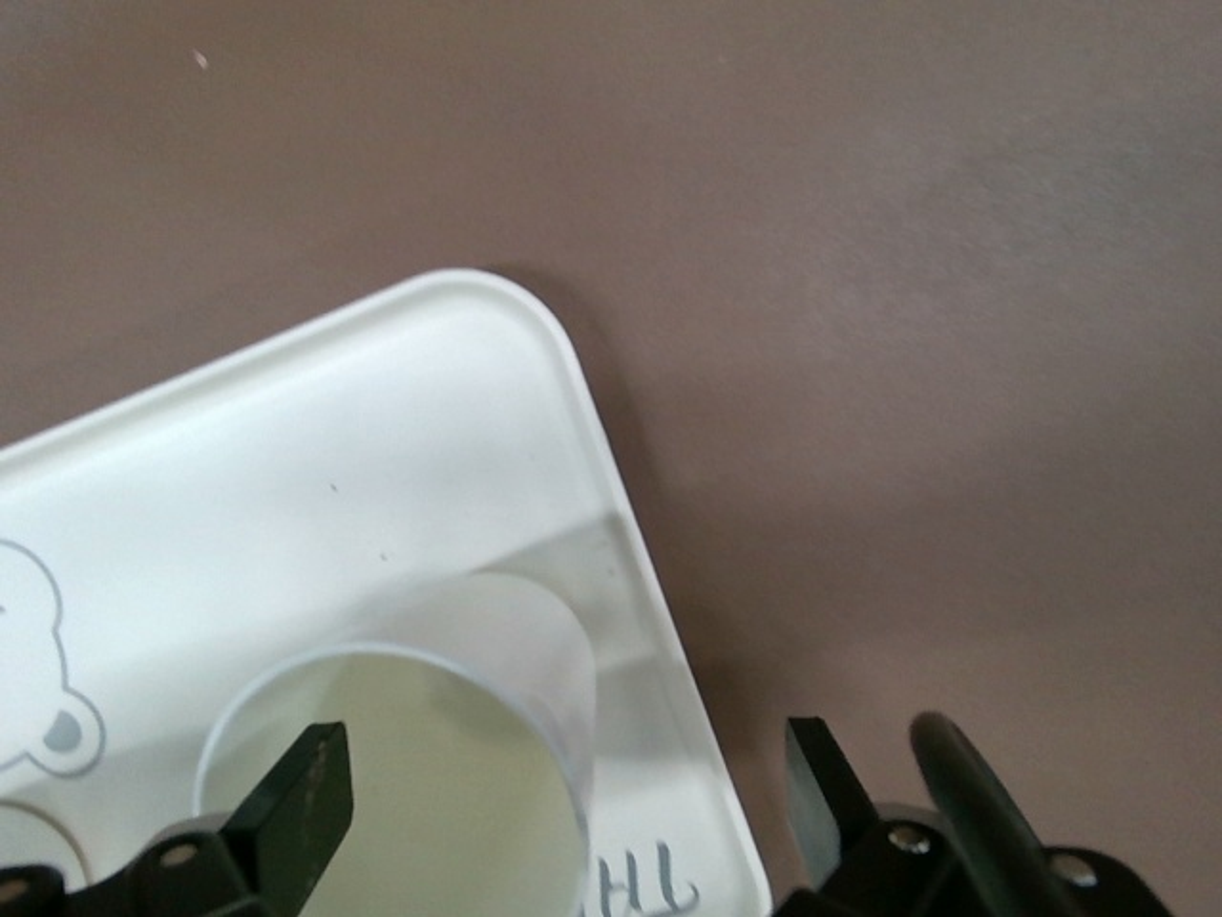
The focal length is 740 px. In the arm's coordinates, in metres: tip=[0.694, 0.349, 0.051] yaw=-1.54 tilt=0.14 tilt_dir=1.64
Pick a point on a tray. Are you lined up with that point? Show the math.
Tray: pixel (409, 440)
Going straight down, the gripper lands at: (572, 716)
Gap right in the image ~ -0.055 m
Gap up in the image ~ 0.060 m
Image right, in the arm's axes = (cos(yaw), sin(yaw)) = (cos(-1.54), sin(-1.54)) = (0.031, -1.000)
Image up, in the arm's axes = (-sin(yaw), cos(yaw)) = (1.000, 0.031)
Move = gap right * image right + gap up * image up = -0.055 * (0.031, -1.000) + 0.060 * (1.000, 0.031) = (0.058, 0.057) m
Target = tip + move = (0.694, 0.349) + (0.058, 0.057) = (0.752, 0.406) m
Length of the move = sqrt(0.058**2 + 0.057**2) = 0.081 m
Lined up (within 0.02 m)? 0.081 >= 0.02, so no
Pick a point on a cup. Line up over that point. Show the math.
Cup: pixel (472, 845)
Going straight down, the gripper lands at: (572, 716)
Gap right in the image ~ -0.027 m
Gap up in the image ~ -0.037 m
Image right, in the arm's axes = (cos(yaw), sin(yaw)) = (cos(-1.54), sin(-1.54)) = (0.031, -1.000)
Image up, in the arm's axes = (-sin(yaw), cos(yaw)) = (1.000, 0.031)
Move = gap right * image right + gap up * image up = -0.027 * (0.031, -1.000) + (-0.037) * (1.000, 0.031) = (-0.038, 0.026) m
Target = tip + move = (0.694, 0.349) + (-0.038, 0.026) = (0.656, 0.375) m
Length of the move = sqrt((-0.038)**2 + 0.026**2) = 0.046 m
Already lined up (within 0.02 m)? 0.046 >= 0.02, so no
